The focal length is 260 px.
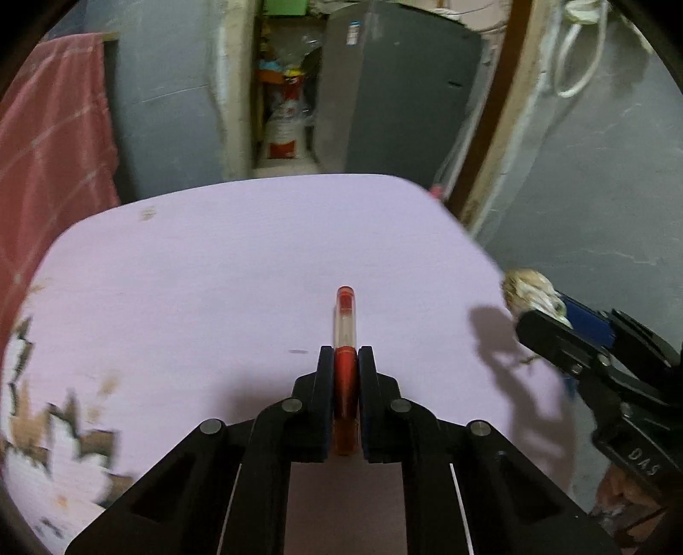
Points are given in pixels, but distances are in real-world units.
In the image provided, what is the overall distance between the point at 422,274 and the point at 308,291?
0.08 metres

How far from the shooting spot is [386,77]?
0.66 meters

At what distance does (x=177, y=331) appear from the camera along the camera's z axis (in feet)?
0.42

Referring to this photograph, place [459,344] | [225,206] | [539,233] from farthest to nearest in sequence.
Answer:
[539,233] → [225,206] → [459,344]

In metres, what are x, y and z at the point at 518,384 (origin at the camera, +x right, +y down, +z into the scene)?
(0.108, 0.060, 0.127)

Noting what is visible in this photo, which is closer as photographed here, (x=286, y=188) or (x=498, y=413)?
(x=498, y=413)

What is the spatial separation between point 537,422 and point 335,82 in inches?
44.84

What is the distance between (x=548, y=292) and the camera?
0.342 ft

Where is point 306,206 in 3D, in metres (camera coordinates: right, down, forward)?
(-0.031, -0.069, 0.214)

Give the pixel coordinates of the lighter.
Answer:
(345, 329)

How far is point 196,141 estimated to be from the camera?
39.4 centimetres

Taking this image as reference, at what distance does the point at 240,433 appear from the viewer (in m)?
0.06

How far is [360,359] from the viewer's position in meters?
0.10

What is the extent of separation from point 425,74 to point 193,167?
81.5 cm

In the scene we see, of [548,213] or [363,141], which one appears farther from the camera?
[363,141]

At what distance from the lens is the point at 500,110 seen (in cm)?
51.8

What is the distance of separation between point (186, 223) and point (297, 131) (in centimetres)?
127.7

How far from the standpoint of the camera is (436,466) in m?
0.05
